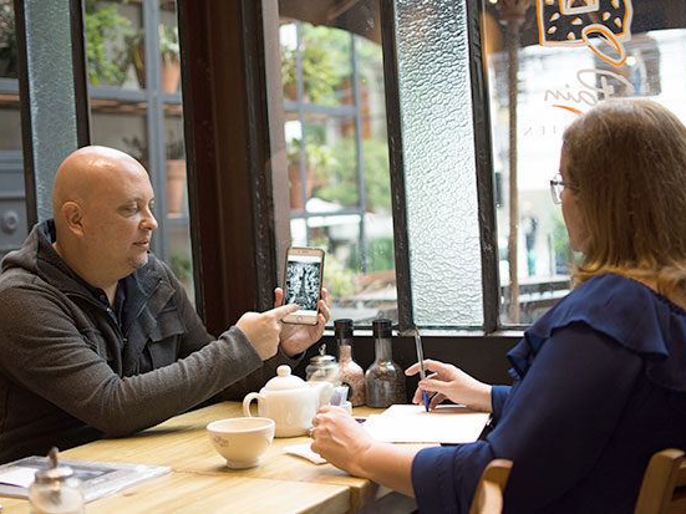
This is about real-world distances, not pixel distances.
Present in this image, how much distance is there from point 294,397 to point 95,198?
0.71m

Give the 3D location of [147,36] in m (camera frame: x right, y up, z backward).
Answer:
(-1.33, 1.50, -5.79)

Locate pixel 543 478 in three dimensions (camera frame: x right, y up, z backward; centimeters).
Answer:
(30, -34, -129)

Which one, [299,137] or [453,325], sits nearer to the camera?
[453,325]

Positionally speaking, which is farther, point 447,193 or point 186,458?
point 447,193

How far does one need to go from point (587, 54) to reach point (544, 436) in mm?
1127

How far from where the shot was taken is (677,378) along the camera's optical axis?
1.27m

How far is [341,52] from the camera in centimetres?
788

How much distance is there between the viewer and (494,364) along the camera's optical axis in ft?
7.06

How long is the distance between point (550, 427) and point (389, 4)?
1.39m

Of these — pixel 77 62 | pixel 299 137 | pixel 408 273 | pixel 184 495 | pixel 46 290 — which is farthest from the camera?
pixel 299 137

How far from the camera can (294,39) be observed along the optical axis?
6015 millimetres

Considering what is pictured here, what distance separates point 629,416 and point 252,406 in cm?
115

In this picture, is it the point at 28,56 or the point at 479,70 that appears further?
the point at 28,56

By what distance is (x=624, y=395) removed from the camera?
4.15 ft

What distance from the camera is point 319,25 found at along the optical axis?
264 cm

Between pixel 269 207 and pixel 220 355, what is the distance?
593mm

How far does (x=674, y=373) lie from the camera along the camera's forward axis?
1272mm

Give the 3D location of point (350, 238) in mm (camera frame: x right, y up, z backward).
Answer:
(53, 133, -6090)

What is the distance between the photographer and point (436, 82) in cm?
228

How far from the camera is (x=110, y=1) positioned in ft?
19.5

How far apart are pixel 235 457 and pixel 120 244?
2.31 feet

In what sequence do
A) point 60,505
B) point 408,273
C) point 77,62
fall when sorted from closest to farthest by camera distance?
1. point 60,505
2. point 408,273
3. point 77,62
